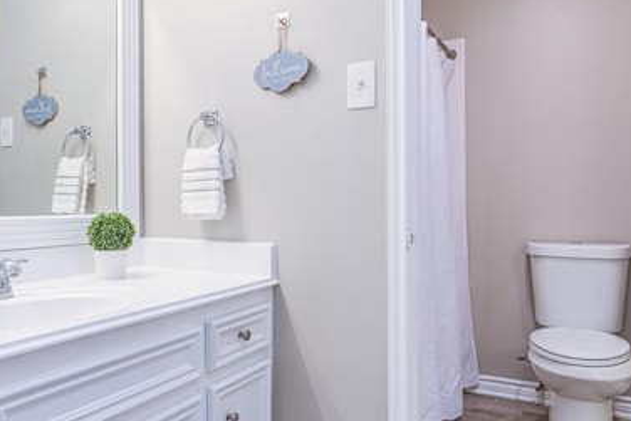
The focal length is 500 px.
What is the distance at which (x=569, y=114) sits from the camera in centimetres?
252

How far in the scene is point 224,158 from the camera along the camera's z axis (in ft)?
5.07

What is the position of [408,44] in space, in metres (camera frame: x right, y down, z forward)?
(0.24, -0.43, 1.33)

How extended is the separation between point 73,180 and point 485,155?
2.03m

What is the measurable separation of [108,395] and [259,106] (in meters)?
0.92

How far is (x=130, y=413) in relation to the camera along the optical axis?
0.97 m

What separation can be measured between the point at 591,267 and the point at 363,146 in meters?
1.50

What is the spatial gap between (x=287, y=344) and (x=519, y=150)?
1.74m

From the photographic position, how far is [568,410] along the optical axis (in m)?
2.04

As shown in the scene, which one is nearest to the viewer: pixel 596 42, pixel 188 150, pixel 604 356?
pixel 188 150

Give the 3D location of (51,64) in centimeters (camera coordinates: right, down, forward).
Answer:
(-84, -46, 152)

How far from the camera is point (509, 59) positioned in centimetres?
263

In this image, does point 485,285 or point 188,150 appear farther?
point 485,285

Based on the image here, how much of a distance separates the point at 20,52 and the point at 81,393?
108 centimetres

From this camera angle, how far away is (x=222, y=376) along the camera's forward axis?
1.25 meters

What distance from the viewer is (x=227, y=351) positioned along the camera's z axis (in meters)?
1.27

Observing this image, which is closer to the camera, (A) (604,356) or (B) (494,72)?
(A) (604,356)

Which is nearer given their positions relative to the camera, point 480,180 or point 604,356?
point 604,356

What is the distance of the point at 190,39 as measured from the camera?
1636 millimetres

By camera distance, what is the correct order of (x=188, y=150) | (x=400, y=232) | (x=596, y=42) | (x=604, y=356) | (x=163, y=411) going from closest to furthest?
1. (x=163, y=411)
2. (x=400, y=232)
3. (x=188, y=150)
4. (x=604, y=356)
5. (x=596, y=42)

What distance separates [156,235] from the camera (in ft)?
5.60

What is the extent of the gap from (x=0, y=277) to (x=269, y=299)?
71cm

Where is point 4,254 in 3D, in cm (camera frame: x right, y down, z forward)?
(-88, 12, 134)
